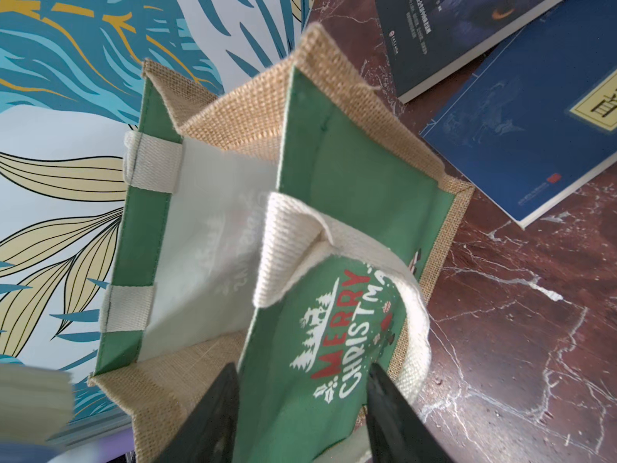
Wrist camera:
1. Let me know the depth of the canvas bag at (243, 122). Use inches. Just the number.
5.1
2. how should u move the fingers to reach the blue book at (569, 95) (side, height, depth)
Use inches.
8.2 right, 3.3 up, 6.4 forward
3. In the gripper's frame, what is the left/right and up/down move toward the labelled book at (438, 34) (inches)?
5.5 right, 5.3 up
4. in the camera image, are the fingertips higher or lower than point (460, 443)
higher
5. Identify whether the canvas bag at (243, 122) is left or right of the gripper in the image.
left
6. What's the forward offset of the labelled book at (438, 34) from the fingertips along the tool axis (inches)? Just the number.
10.3
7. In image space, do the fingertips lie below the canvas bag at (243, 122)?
yes
